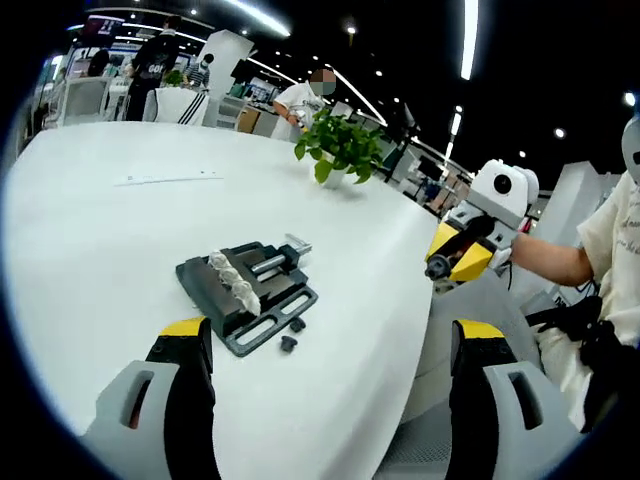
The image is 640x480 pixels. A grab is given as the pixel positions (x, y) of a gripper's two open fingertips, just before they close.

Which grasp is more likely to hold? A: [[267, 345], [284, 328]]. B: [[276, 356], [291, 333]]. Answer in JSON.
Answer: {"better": "B", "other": "slips"}

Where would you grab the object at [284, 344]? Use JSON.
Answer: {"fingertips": [[279, 356], [291, 335]]}

